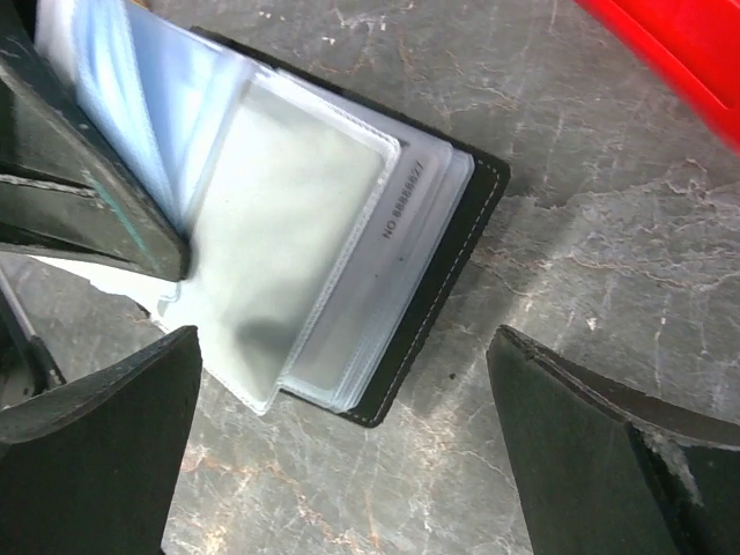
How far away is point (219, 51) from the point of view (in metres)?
0.14

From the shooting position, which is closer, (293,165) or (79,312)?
(293,165)

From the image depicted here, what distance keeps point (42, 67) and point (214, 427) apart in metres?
0.19

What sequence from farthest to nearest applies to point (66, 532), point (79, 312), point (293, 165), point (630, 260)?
point (79, 312) > point (630, 260) > point (293, 165) > point (66, 532)

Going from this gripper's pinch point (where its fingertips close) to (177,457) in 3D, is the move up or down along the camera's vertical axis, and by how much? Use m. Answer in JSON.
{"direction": "down", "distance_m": 0.029}

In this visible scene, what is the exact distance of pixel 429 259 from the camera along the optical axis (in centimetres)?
16.0

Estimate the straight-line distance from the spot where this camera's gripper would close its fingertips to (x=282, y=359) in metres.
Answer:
0.02

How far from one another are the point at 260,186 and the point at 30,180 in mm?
74

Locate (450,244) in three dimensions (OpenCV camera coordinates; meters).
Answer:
(0.026, -0.011, 0.162)

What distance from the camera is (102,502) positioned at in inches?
3.43

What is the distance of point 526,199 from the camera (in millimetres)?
186

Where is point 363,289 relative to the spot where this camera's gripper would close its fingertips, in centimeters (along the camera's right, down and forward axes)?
(0.6, -1.3, 0.5)

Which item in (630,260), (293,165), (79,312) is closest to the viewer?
(293,165)

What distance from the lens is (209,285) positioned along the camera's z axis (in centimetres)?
16.1

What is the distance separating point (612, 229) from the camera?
16.8 cm

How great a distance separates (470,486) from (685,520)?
12.6cm

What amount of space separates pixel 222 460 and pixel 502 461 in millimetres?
149

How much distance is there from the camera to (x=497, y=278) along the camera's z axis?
0.616 feet

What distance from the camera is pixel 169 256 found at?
158 millimetres

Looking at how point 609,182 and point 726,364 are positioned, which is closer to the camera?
point 726,364

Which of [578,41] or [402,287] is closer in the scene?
[402,287]

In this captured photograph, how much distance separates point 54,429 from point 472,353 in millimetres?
144

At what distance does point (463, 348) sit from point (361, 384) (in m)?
0.04

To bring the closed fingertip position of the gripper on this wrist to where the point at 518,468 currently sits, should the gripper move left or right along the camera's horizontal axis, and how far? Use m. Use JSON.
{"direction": "right", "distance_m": 0.045}

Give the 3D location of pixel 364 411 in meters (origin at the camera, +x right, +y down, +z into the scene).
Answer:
(-0.002, 0.047, 0.177)

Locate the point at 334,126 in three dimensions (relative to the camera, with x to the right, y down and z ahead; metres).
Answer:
(-0.010, -0.042, 0.139)

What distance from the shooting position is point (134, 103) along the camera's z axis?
0.469 feet
